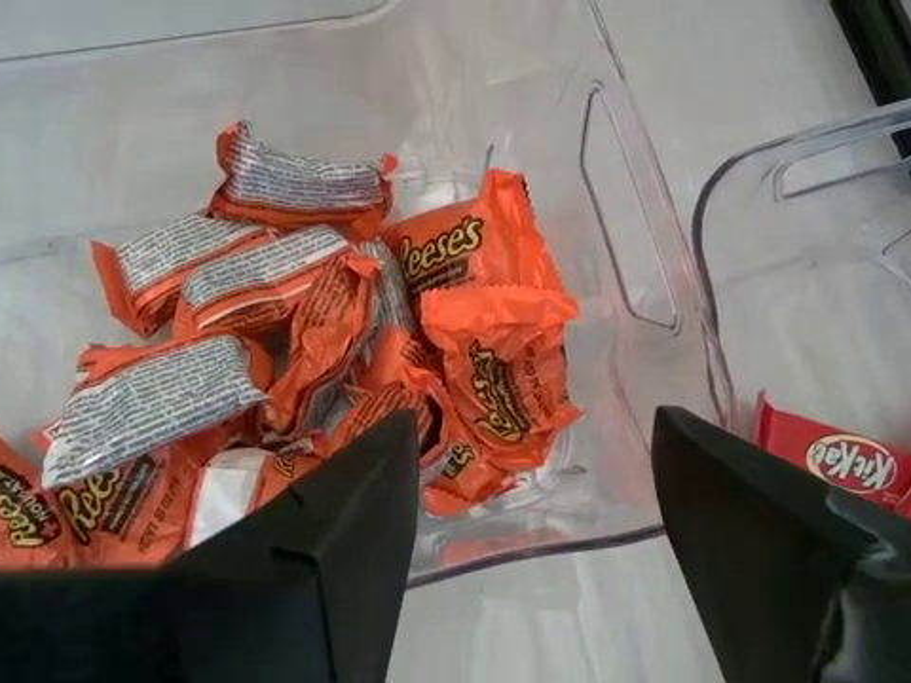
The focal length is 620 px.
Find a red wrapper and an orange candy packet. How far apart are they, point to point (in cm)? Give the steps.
Red wrapper: pixel (862, 465), depth ≈ 23.6 cm
Orange candy packet: pixel (285, 190), depth ≈ 22.3 cm
Gap across the image ≈ 24.1 cm
Depth gap = 23.6 − 22.3 = 1.3 cm
Distance = √(gap across the image² + depth gap²) = √(24.1² + 1.3²) = 24.1 cm
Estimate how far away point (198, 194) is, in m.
0.260
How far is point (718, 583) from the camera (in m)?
0.084
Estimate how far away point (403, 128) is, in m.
0.278
